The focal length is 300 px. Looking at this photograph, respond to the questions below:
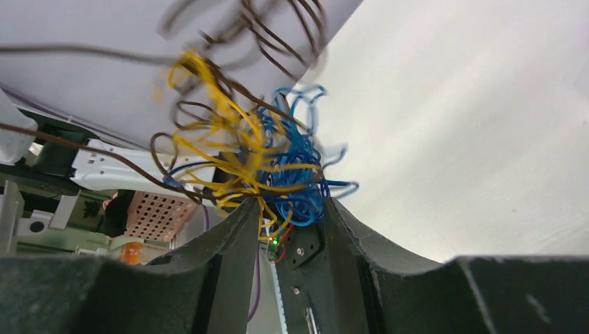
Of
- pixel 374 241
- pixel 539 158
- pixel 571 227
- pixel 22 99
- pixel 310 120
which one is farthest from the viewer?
pixel 22 99

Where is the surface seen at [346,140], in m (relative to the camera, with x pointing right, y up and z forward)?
(0.081, 0.042, 0.458)

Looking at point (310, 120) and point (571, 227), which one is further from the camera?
point (310, 120)

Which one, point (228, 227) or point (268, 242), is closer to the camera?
point (228, 227)

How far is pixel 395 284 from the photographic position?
0.146 feet

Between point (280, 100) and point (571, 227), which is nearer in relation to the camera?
point (571, 227)

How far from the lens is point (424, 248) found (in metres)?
0.305

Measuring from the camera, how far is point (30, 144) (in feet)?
1.285

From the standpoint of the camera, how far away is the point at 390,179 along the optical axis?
368 mm

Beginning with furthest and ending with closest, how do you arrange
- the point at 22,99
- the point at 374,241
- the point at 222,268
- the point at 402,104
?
the point at 22,99 > the point at 402,104 > the point at 374,241 > the point at 222,268

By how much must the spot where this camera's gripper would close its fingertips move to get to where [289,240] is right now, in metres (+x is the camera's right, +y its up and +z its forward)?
(-0.004, -0.095, 0.316)

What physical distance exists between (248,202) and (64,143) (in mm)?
404

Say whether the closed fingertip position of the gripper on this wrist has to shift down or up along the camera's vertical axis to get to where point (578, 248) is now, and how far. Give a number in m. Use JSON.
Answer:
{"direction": "down", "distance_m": 0.041}

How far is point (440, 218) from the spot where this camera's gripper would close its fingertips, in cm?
21.8

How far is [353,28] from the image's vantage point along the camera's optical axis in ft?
1.810

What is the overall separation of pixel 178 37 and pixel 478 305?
2.144 ft

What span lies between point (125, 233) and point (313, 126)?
63.9 centimetres

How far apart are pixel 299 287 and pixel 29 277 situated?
418 millimetres

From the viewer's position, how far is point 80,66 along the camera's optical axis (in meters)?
0.575

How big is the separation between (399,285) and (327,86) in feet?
1.755

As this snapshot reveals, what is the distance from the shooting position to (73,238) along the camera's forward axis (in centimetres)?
496.6

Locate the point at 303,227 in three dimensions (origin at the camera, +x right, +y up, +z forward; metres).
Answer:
(0.015, -0.089, 0.448)

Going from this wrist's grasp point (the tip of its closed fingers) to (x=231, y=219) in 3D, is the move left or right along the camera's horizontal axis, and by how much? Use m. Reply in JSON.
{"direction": "left", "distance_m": 0.021}

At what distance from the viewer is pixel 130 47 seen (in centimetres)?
57.2

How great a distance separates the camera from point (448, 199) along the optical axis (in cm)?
30.4

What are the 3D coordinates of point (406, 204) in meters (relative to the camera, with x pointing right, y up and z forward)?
(0.128, -0.042, 0.338)

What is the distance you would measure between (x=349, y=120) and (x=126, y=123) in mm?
511
